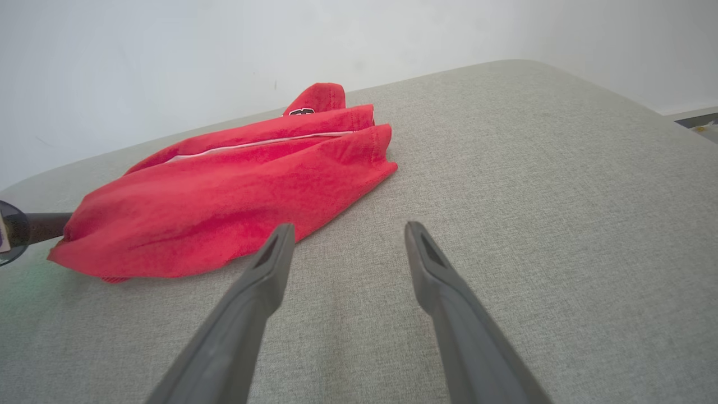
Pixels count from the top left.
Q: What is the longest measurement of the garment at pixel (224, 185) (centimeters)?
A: Roughly 26.8cm
